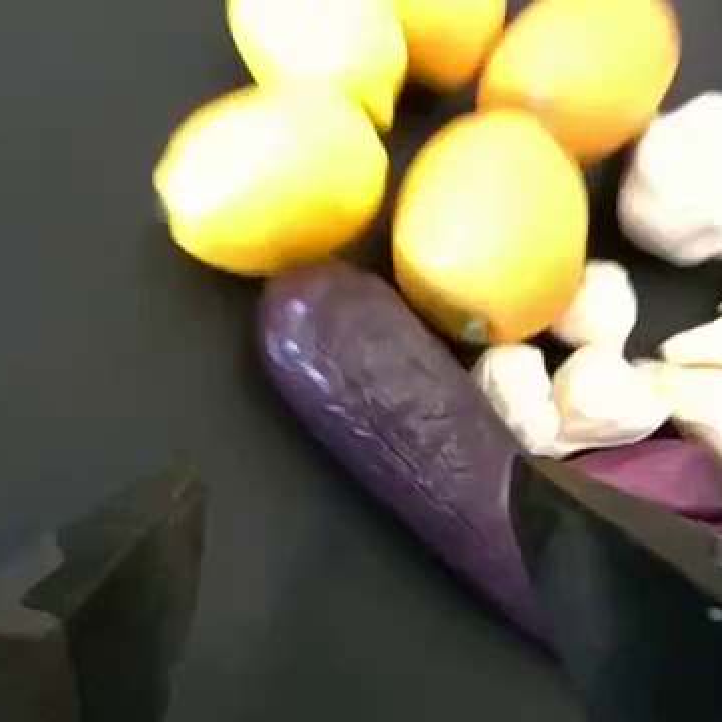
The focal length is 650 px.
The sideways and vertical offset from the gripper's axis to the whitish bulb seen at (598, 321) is 8.1 cm to the right and 0.1 cm up.
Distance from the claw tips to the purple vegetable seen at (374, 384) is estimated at 5.5 cm.
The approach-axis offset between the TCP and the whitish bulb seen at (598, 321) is 9.7 cm.
